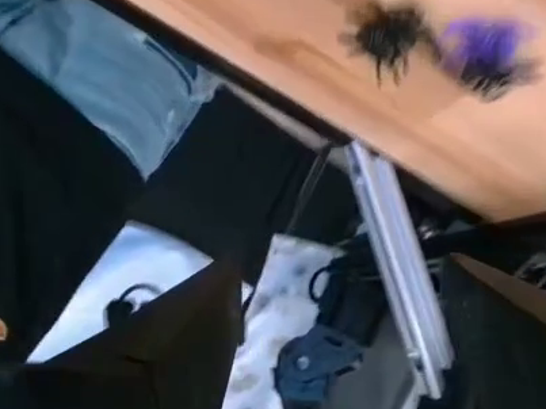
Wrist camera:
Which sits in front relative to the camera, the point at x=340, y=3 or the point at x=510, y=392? I'd say the point at x=510, y=392.
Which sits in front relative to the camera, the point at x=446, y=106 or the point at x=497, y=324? I'd say the point at x=497, y=324.
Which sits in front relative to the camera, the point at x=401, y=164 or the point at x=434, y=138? I'd say the point at x=434, y=138.
